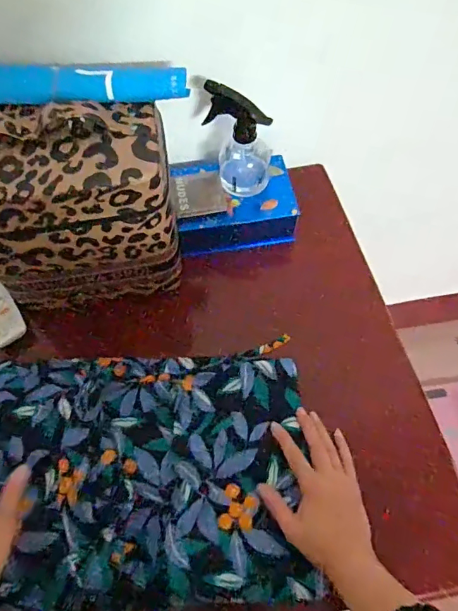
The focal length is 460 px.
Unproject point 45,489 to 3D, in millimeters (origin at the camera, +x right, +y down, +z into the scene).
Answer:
(-192, 190, 484)

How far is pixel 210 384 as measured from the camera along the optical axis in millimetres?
575

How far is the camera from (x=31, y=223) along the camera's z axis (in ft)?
1.537

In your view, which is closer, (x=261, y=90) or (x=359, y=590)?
(x=359, y=590)

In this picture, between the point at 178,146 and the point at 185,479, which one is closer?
the point at 185,479

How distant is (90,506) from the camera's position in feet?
1.571

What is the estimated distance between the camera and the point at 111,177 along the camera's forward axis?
44.3 cm

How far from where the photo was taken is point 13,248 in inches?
19.71

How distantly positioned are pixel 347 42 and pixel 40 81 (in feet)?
4.431

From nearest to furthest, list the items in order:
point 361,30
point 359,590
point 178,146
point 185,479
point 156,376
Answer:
point 359,590
point 185,479
point 156,376
point 178,146
point 361,30

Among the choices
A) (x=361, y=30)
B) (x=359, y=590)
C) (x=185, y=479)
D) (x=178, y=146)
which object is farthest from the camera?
(x=361, y=30)

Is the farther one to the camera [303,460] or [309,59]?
[309,59]

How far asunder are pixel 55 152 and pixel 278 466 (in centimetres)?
41.5

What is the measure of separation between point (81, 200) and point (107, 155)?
2.10 inches

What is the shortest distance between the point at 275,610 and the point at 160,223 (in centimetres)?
41.1

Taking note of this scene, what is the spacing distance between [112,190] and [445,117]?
1.555 meters

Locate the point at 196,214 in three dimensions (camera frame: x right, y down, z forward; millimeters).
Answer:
(-46, -126, 624)

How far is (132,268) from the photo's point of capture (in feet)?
1.902

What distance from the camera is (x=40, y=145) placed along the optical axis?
0.460 metres

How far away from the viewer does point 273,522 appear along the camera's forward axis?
50.3cm

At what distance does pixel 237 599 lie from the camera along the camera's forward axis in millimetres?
483

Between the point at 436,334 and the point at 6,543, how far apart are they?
4.642 ft

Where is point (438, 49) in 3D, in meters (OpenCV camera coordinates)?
(0.697, -0.857, 1.513)
